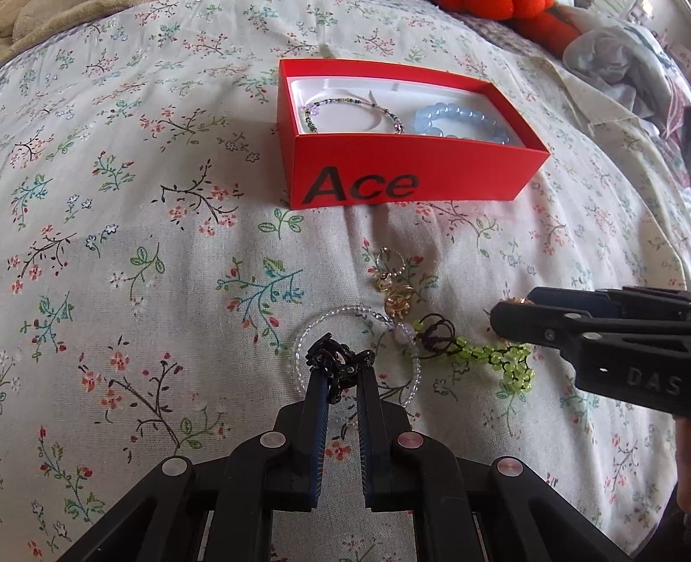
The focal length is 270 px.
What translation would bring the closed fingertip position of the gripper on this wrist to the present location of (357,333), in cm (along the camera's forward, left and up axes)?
(3.3, -0.6, 1.3)

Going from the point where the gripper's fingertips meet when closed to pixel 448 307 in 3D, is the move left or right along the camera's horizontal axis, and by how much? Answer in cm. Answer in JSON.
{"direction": "right", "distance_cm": 5.7}

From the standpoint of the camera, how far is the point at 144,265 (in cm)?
15.0

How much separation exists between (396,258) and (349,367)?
90 mm

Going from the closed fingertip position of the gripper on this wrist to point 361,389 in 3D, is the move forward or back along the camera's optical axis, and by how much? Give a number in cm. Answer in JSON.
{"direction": "back", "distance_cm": 2.6}

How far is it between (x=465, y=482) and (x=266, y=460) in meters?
0.050

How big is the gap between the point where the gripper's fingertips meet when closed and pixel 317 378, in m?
0.022

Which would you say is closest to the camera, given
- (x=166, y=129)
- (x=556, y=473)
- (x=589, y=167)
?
(x=556, y=473)

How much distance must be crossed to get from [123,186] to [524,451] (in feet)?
0.953

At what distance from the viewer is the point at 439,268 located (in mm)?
180

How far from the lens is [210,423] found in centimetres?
12.7

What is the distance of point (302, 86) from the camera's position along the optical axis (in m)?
0.183

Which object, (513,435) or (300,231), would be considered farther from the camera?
(300,231)

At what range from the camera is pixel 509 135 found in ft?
0.659

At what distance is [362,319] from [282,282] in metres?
0.046

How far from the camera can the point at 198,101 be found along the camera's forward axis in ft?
0.710

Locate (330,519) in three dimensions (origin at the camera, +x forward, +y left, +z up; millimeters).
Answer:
(115, 8, -101)

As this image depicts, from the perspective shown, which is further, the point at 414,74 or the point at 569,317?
the point at 414,74

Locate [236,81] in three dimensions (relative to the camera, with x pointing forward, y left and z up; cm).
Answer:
(23.3, 10.2, 19.4)

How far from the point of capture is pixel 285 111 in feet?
0.542

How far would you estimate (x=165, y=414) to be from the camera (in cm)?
12.3

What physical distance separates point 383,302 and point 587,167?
1.174 ft

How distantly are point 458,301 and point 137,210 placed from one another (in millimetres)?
200

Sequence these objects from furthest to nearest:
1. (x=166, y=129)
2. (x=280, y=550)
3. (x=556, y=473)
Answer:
1. (x=166, y=129)
2. (x=556, y=473)
3. (x=280, y=550)

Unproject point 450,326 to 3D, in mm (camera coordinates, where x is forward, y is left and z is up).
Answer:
(165, -56, -19)

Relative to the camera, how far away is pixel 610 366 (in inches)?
2.86
